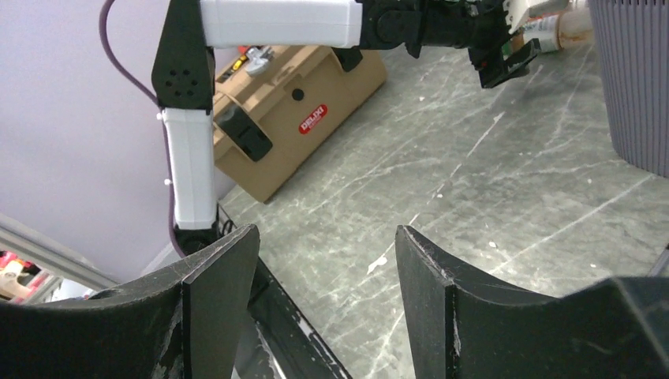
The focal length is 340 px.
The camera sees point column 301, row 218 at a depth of 0.632 metres.
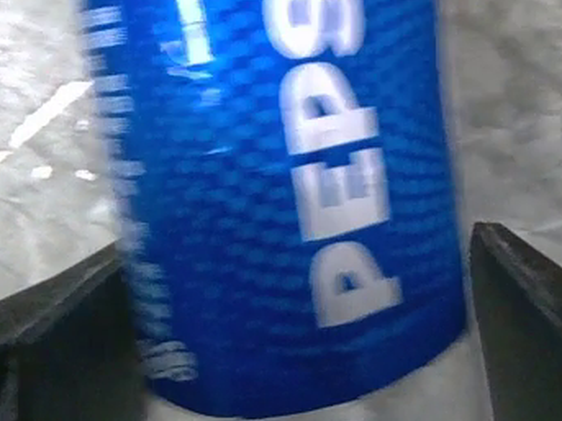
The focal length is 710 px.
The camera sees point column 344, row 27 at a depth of 0.089 metres.
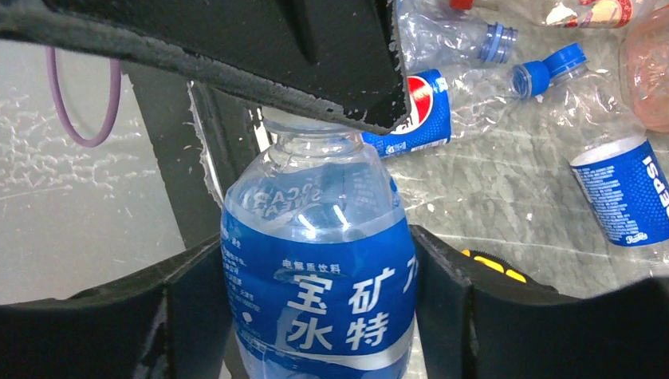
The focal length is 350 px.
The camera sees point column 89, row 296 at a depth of 0.076 metres.
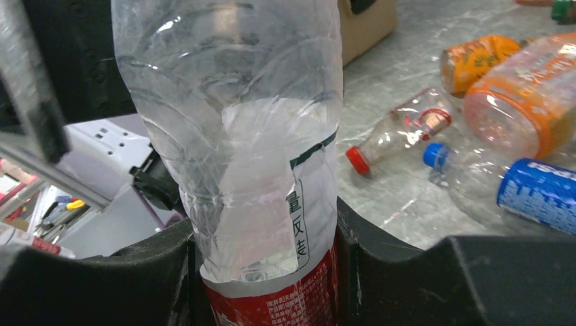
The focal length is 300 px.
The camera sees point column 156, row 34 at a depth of 0.065 metres.
